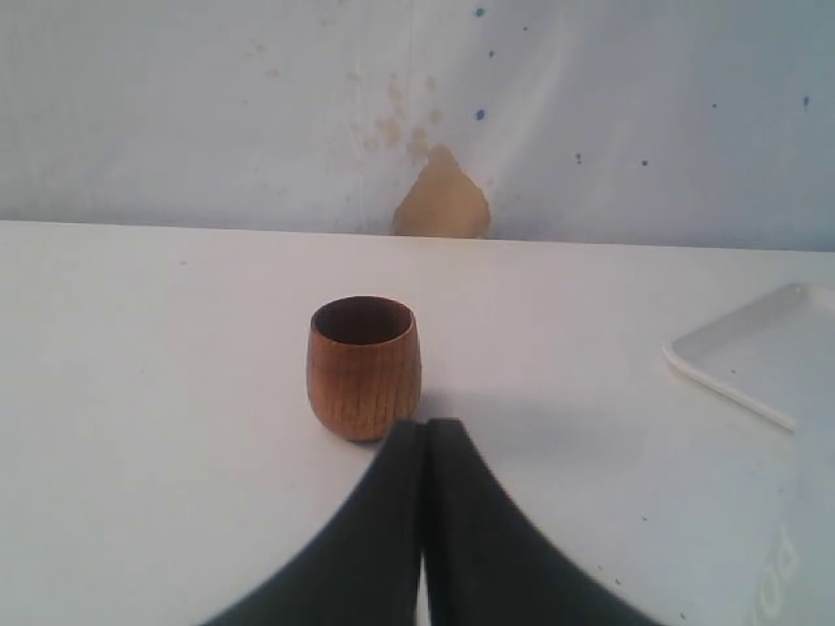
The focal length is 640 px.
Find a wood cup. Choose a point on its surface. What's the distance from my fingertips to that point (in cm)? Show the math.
Where the fingertips would meet: pixel (424, 455), depth ≈ 12.0 cm
Wood cup: pixel (363, 367), depth ≈ 37.5 cm
Ahead = object depth − fingertip depth = 37.5 − 12.0 = 25.5 cm
Right of the fingertips ≈ -3.2 cm
Down from the fingertips ≈ 1.7 cm
Total distance = √(ahead² + right² + down²) = √(25.5² + (-3.2)² + 1.7²) = 25.8 cm
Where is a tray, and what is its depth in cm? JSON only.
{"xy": [765, 352], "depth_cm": 51.6}
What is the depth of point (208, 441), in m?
0.404
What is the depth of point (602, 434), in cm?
42.2
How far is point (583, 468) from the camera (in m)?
0.394
